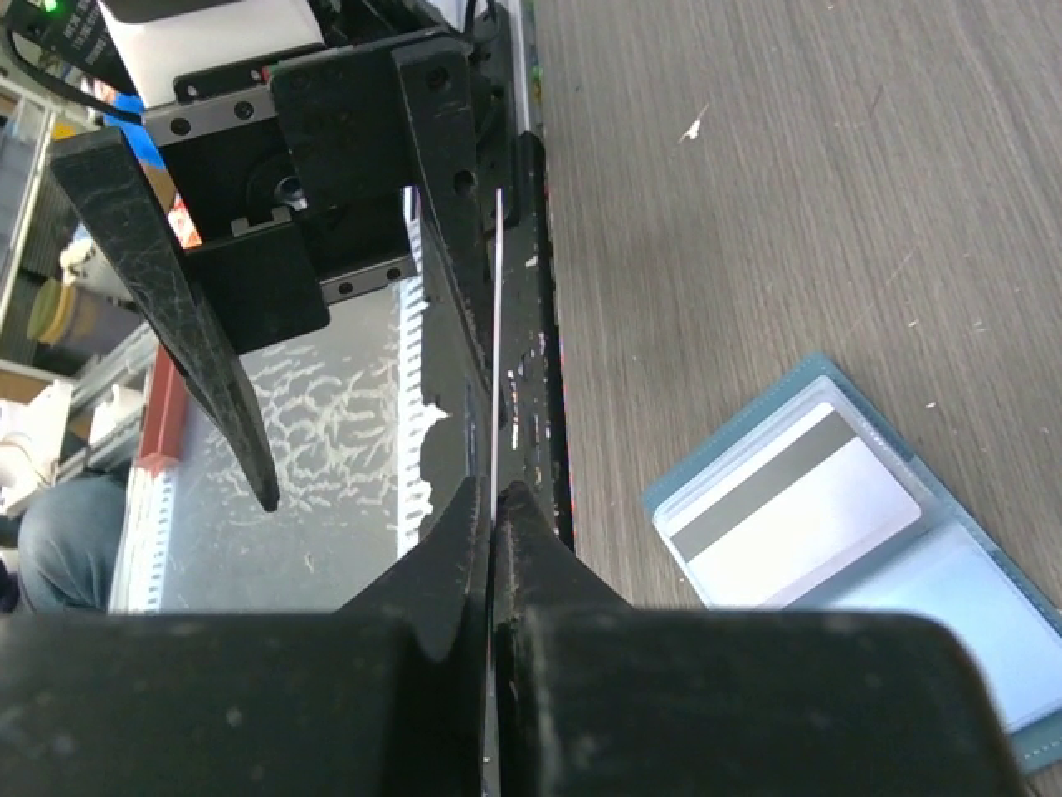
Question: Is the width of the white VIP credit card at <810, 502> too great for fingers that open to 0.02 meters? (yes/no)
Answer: yes

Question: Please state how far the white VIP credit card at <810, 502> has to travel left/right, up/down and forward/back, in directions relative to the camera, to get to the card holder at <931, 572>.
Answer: 0.031 meters to the right; 0.021 meters down; 0.027 meters back

